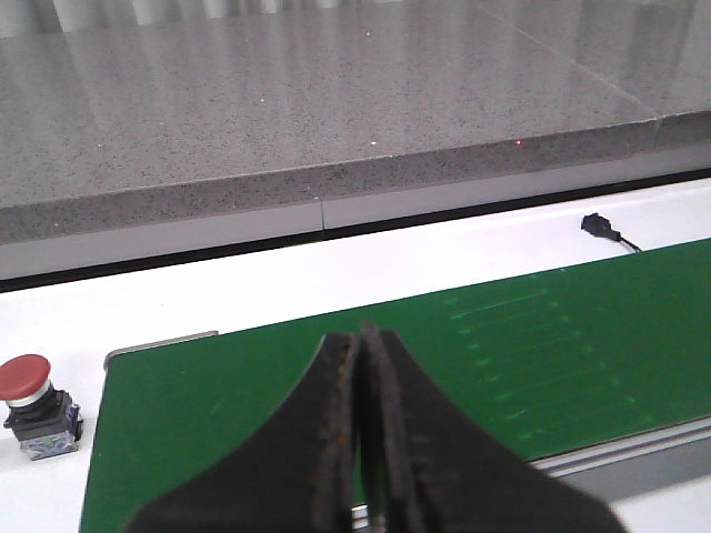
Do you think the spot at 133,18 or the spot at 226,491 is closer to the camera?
The nearer one is the spot at 226,491.
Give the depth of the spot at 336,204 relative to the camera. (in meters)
0.592 metres, roughly.
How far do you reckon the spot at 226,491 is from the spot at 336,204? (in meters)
Around 0.537 metres.
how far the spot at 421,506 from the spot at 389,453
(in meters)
roughly 0.013 metres
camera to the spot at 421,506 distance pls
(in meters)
The spot at 421,506 sits about 0.061 metres away.
